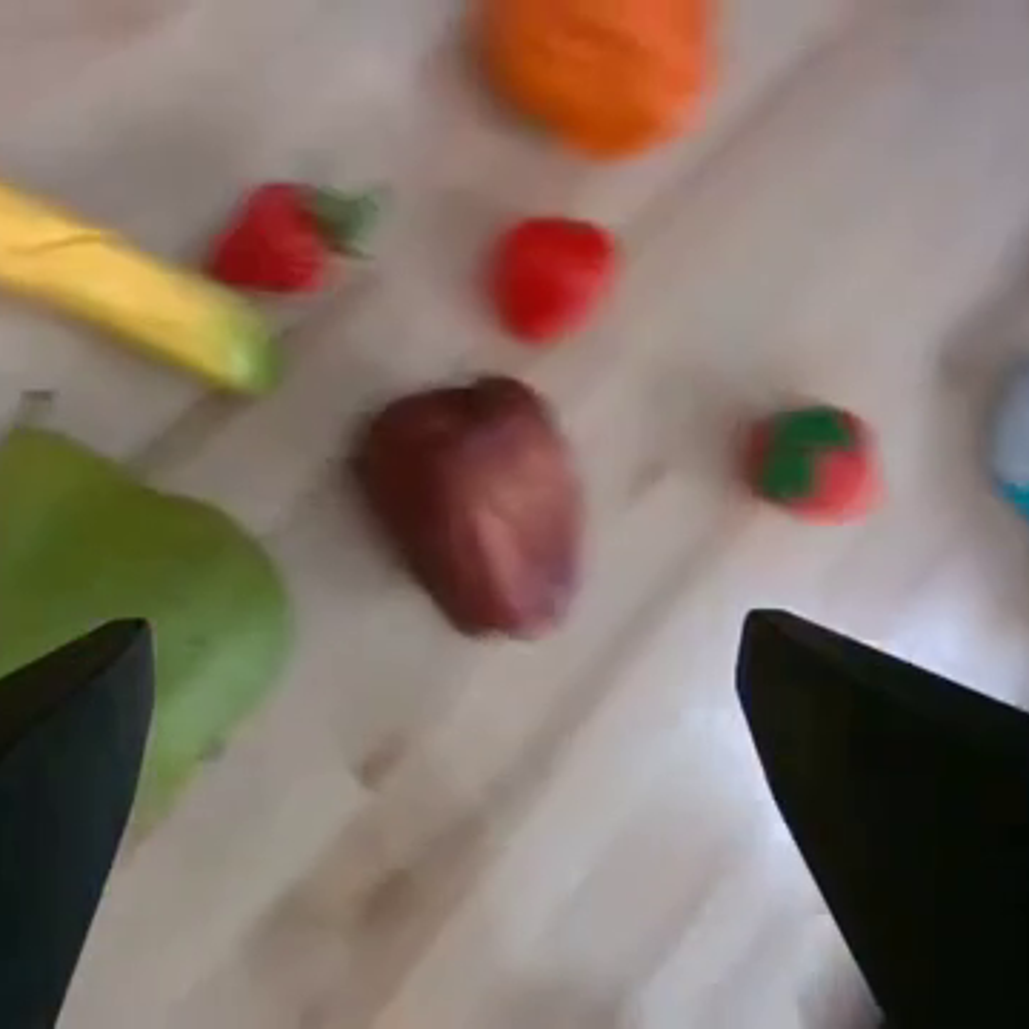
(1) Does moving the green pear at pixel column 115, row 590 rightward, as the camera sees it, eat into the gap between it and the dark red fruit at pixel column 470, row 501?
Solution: yes
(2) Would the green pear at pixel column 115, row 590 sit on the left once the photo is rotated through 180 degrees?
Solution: no
